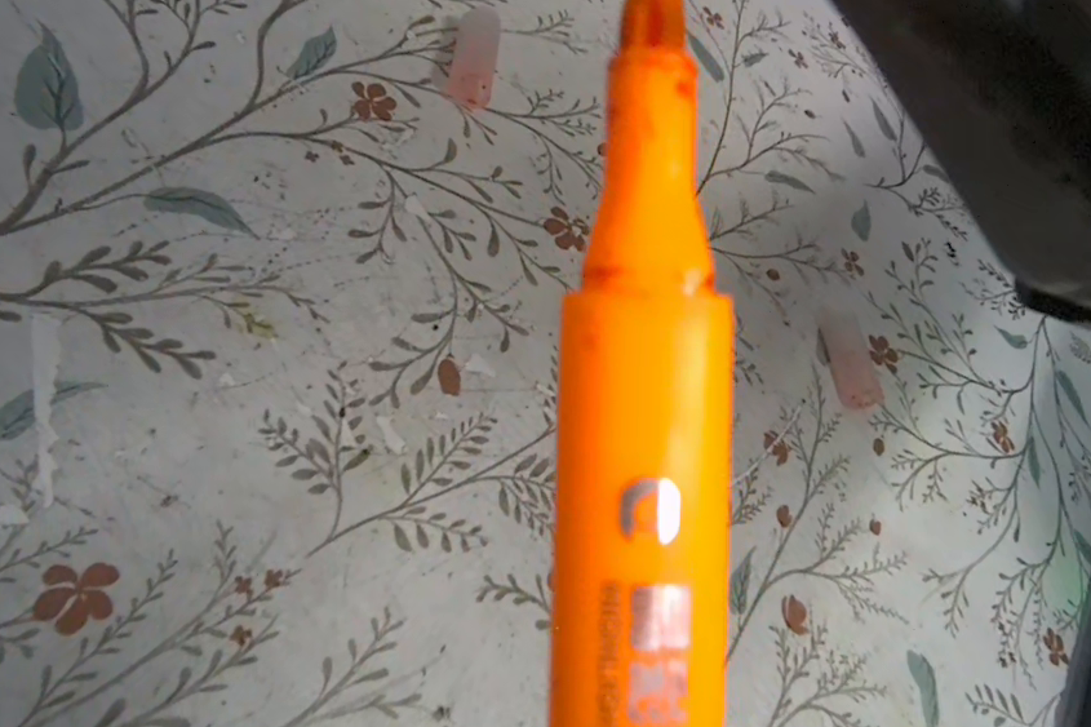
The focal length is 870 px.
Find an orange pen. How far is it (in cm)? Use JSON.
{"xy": [639, 586], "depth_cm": 6.9}
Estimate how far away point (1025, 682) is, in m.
0.331
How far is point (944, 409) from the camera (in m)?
0.391
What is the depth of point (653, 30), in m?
0.078
